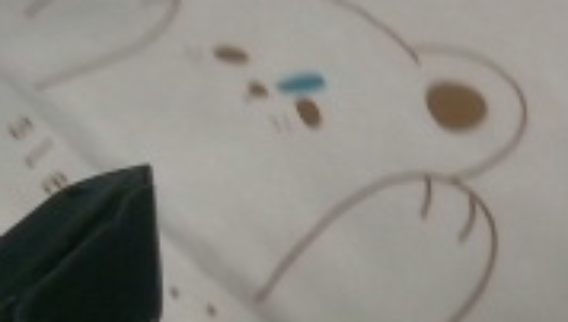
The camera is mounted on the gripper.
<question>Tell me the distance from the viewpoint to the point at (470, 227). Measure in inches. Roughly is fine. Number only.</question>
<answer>8</answer>
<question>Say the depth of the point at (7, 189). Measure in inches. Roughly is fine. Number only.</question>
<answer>9</answer>
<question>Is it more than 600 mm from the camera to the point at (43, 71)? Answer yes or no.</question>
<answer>No</answer>
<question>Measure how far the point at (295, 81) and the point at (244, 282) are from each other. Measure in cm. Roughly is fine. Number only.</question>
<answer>8</answer>
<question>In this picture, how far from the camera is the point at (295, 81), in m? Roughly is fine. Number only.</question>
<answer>0.24</answer>
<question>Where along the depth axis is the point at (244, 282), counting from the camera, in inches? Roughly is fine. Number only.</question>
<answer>8</answer>
